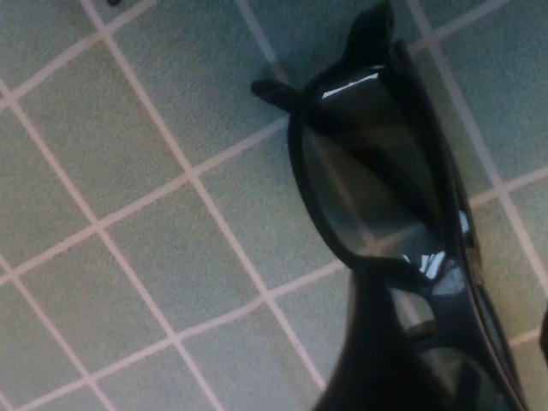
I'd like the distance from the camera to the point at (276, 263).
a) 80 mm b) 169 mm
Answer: b)
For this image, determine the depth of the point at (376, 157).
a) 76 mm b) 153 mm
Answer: b)
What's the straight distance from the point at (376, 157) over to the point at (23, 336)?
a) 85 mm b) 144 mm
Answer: b)
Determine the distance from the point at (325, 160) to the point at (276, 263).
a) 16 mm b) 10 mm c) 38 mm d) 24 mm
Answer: c)
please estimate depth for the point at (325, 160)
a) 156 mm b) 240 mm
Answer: a)
